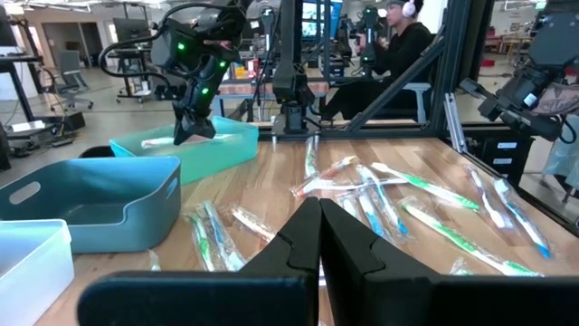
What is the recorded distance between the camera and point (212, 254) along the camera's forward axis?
0.355m

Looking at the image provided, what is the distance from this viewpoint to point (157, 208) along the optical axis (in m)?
0.365

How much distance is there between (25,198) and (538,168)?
9.246ft

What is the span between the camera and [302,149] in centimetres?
69.6

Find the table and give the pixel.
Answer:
(298, 199)

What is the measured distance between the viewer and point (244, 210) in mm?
449

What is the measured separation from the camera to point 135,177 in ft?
1.520

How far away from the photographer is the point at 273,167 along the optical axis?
0.605 metres

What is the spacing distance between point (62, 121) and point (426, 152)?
14.407 ft

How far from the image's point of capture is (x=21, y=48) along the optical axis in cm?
375.6

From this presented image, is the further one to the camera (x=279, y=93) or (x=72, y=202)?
(x=279, y=93)

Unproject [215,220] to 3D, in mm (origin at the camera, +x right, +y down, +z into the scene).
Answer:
(-109, 79, 423)

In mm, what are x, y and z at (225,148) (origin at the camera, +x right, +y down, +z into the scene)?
(-133, -35, 597)

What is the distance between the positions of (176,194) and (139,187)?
93mm

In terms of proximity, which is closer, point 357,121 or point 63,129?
point 357,121

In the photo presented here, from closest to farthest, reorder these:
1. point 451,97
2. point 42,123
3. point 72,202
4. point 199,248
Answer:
point 199,248 < point 72,202 < point 451,97 < point 42,123

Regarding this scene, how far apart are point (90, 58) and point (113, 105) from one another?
2.634 feet

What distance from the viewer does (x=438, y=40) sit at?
0.669m
